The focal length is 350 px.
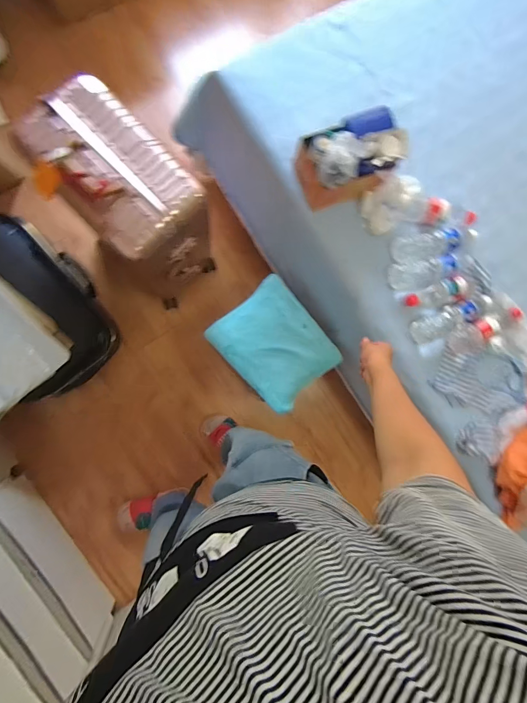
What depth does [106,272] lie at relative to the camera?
3.912 ft

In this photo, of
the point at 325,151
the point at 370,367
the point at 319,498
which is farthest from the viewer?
the point at 325,151

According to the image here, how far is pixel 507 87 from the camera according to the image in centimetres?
92.0

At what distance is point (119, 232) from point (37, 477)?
904mm

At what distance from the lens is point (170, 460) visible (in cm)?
128.6

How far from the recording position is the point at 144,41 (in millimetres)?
1268

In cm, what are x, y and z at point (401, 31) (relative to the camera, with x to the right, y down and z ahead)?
(36.6, -84.9, 89.1)

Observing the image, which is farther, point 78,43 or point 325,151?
point 78,43

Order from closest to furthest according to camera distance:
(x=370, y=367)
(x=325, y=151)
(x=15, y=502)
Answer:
(x=370, y=367), (x=325, y=151), (x=15, y=502)

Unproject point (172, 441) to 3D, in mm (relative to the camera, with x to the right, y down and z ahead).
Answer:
(-333, 331, 1288)

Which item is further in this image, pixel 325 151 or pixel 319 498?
pixel 325 151

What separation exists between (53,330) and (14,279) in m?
0.156

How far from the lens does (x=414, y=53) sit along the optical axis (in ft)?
2.932

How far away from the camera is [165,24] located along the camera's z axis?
1.285 metres

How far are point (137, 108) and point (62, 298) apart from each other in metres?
0.851

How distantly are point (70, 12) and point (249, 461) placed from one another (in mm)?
1487

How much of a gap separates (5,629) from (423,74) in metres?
1.666

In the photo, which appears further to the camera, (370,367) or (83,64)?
(83,64)

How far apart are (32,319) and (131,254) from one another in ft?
1.289

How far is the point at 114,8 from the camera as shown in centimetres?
118.6

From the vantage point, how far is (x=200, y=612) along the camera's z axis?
0.254 m

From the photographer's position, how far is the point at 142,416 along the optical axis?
1.275m

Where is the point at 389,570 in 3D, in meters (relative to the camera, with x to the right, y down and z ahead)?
(0.085, 0.147, 0.232)
